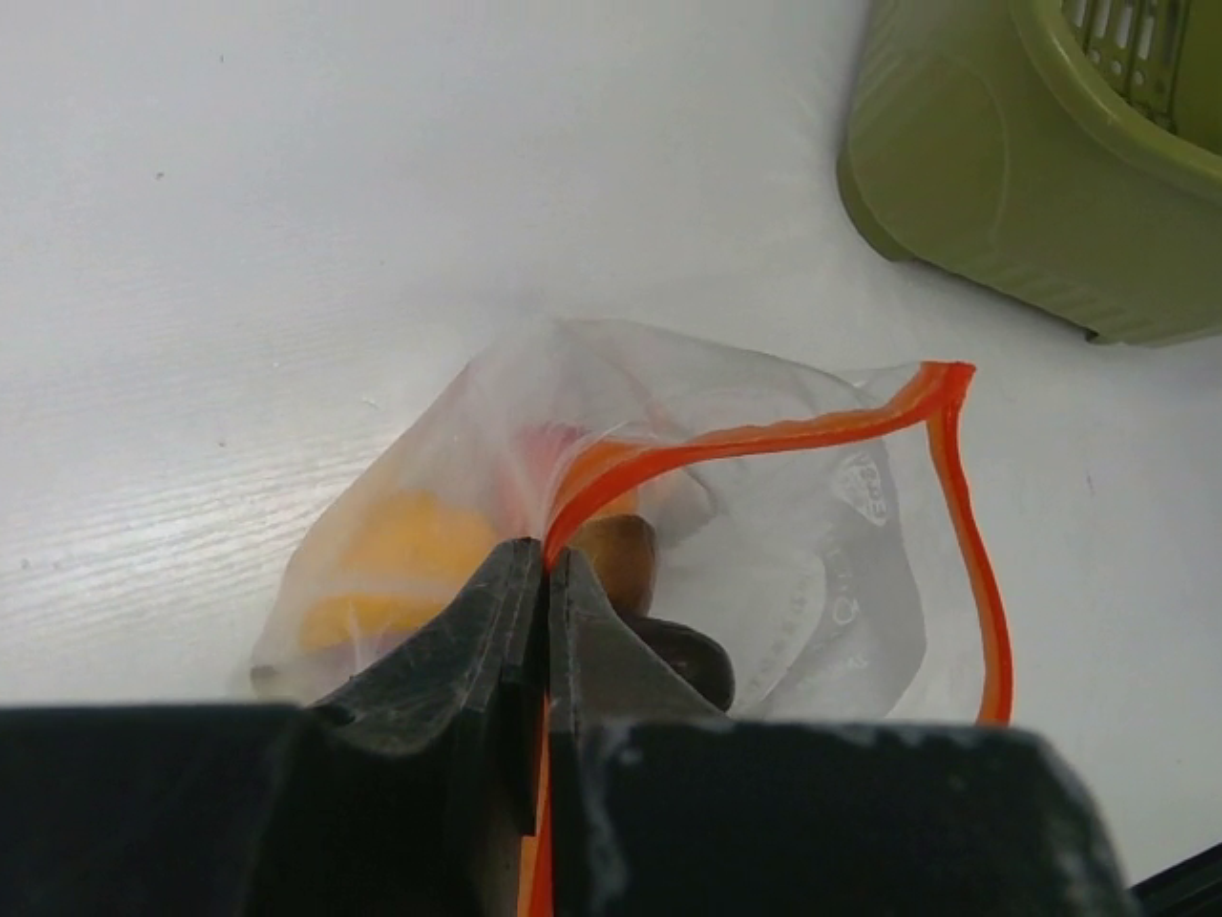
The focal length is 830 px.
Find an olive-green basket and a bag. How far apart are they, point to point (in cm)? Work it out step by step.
Olive-green basket: pixel (1106, 153), depth ≈ 30.8 cm
Bag: pixel (818, 610), depth ≈ 39.9 cm
Offset across the image ≈ 20.4 cm
Depth offset = 39.9 - 30.8 = 9.1 cm
Distance = sqrt(offset across the image^2 + depth offset^2) = sqrt(20.4^2 + 9.1^2) = 22.3 cm
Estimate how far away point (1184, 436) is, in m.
0.49
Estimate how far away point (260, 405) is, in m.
0.37
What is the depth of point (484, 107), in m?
0.41
